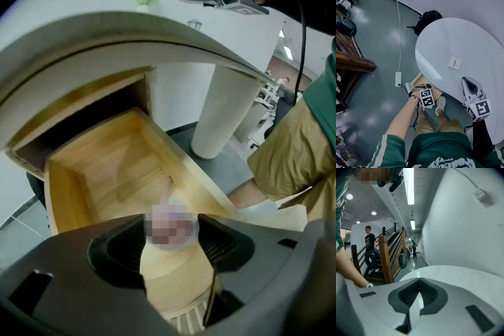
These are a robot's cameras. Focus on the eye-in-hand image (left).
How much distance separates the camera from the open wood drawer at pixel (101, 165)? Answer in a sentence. The distance between the camera and the open wood drawer at pixel (101, 165) comes out to 22.0 cm.
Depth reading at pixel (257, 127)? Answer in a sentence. The distance from the camera to pixel (257, 127) is 105.9 cm.
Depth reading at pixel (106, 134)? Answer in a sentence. Looking through the camera, pixel (106, 134) is about 18.0 cm away.
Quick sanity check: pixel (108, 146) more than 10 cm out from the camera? yes
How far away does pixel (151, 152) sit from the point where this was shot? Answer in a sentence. Looking through the camera, pixel (151, 152) is about 23.0 cm away.
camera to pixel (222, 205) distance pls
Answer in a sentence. The estimated depth of pixel (222, 205) from the camera is 10.9 cm.
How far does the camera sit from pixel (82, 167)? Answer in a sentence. The picture puts pixel (82, 167) at a depth of 19.5 cm.
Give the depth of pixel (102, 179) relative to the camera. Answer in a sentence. In camera coordinates, pixel (102, 179) has a depth of 20.8 cm.
